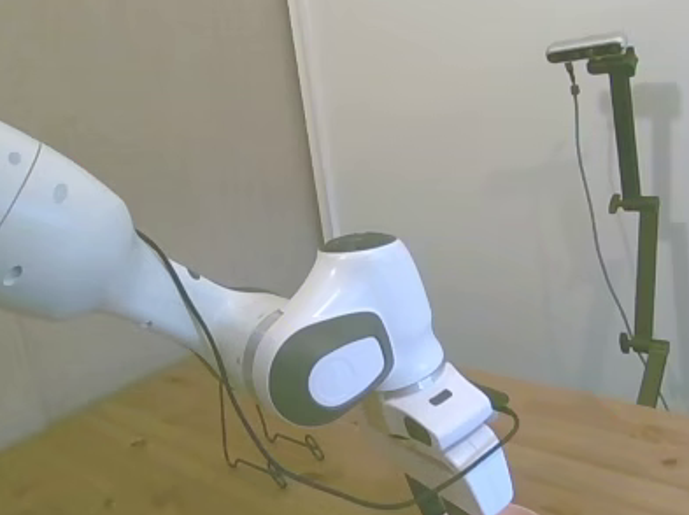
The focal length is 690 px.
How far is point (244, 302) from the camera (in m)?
0.616
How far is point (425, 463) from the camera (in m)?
0.635
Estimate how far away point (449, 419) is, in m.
0.571
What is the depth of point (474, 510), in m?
0.590
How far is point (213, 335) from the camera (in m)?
0.609
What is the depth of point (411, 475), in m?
0.695
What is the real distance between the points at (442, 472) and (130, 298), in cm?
30.8
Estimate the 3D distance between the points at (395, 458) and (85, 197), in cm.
41.1
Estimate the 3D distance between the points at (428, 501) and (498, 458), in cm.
14.9
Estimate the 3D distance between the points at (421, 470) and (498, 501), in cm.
9.1
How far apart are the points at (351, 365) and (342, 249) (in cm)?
9.6
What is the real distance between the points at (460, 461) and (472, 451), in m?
0.015
